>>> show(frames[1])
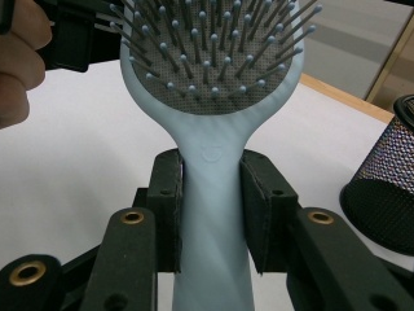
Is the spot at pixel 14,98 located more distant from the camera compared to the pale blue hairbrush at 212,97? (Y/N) Y
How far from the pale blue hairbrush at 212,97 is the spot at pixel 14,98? 10.9 cm
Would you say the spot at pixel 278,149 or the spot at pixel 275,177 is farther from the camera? the spot at pixel 278,149
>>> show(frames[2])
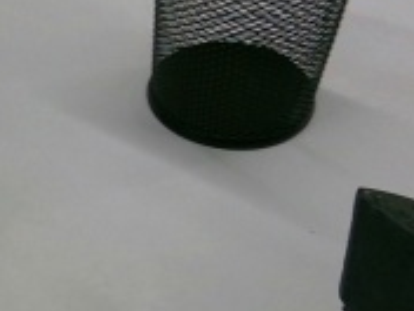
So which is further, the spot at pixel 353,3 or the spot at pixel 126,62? the spot at pixel 353,3
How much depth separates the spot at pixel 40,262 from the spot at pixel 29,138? 5.1 cm
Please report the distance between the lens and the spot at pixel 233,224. 21.0 cm
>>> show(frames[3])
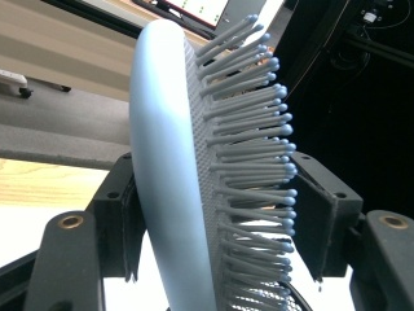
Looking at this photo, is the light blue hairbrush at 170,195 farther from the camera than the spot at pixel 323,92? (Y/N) N
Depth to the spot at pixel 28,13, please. 97.4 cm
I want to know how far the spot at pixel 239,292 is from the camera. 8.5 cm
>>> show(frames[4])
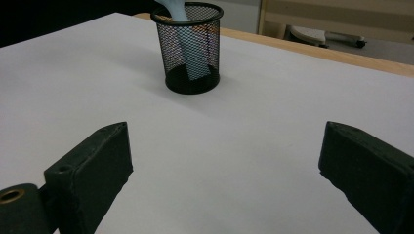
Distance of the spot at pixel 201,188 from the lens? 18.8 cm
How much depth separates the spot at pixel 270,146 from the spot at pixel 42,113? 5.5 cm
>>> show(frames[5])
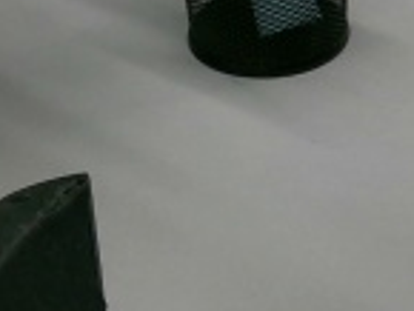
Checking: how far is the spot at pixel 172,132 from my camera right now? 27.1 cm
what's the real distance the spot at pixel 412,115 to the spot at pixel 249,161 7.4 cm
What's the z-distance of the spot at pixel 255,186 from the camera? 23.9 cm
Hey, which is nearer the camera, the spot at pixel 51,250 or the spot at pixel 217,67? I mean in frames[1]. the spot at pixel 217,67
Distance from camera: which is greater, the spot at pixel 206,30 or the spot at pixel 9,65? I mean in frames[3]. the spot at pixel 206,30
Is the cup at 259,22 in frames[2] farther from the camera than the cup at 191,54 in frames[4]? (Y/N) N
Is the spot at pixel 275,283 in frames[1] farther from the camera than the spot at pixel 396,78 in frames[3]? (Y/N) N
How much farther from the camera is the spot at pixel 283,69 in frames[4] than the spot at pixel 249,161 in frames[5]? 8.9 cm
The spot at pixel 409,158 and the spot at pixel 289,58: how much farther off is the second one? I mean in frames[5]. 5.0 cm
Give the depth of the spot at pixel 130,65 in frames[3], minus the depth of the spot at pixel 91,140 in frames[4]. 118.7 cm
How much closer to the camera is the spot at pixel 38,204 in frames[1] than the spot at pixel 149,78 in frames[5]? 8.9 cm
